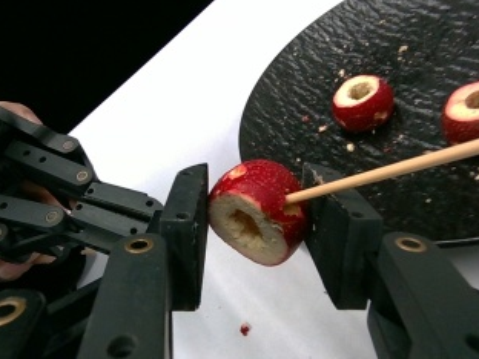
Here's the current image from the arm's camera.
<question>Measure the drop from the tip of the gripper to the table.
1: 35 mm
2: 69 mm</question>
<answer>2: 69 mm</answer>
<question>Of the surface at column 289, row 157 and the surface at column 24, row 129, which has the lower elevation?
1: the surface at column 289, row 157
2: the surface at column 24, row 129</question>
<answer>1: the surface at column 289, row 157</answer>
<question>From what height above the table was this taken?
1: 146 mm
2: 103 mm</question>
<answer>1: 146 mm</answer>
